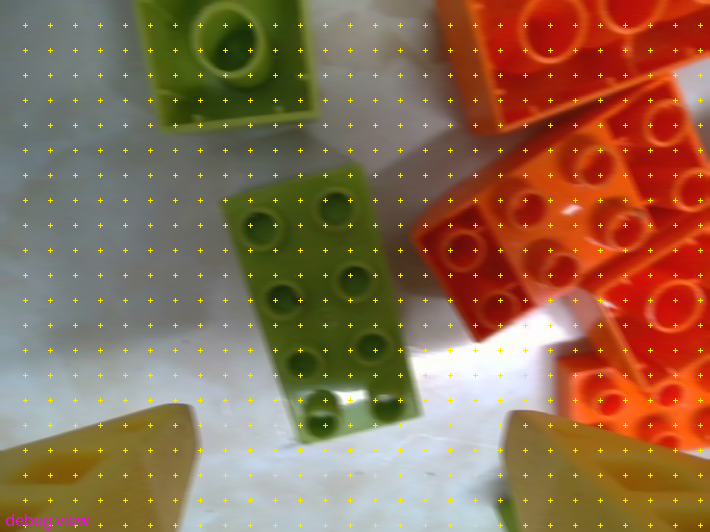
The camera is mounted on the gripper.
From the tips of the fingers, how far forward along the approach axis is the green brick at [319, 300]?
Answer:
Approximately 0.015 m
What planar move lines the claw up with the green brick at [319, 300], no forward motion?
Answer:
Left 0.007 m, then up 0.023 m
